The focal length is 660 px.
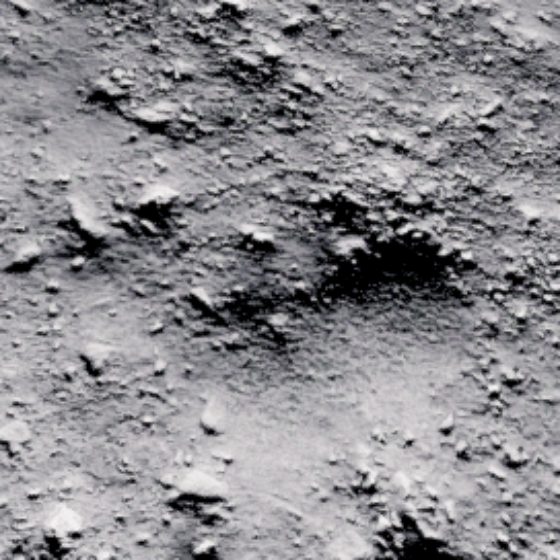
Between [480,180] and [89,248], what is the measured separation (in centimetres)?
159

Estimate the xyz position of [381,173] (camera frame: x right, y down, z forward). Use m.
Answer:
(0.41, -0.44, 2.60)

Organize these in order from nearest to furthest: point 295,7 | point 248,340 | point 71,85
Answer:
point 248,340 → point 71,85 → point 295,7

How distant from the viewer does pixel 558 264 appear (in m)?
2.63

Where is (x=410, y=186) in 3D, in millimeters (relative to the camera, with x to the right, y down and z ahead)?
(530, -389, 2613)

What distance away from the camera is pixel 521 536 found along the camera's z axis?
2.16 metres

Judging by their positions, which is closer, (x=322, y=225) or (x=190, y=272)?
(x=190, y=272)

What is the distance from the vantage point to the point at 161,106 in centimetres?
247

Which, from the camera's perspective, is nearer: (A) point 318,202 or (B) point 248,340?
(B) point 248,340

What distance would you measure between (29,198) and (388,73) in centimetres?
160

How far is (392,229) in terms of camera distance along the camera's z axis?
2.51 m

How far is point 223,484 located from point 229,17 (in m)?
1.86

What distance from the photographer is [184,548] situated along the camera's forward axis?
1920 mm

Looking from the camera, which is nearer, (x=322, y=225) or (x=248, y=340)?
(x=248, y=340)

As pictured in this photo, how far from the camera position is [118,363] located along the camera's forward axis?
6.79 feet

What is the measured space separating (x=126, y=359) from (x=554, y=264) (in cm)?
169

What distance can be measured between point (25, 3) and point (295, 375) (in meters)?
1.77

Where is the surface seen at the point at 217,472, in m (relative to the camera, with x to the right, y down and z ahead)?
(-0.18, 0.54, 2.02)

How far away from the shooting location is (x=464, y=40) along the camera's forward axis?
3.05 meters

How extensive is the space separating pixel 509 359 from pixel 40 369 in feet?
5.18

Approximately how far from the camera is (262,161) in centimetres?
249

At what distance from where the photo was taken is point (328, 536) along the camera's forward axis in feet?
6.64

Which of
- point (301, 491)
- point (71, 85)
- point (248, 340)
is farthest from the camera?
point (71, 85)
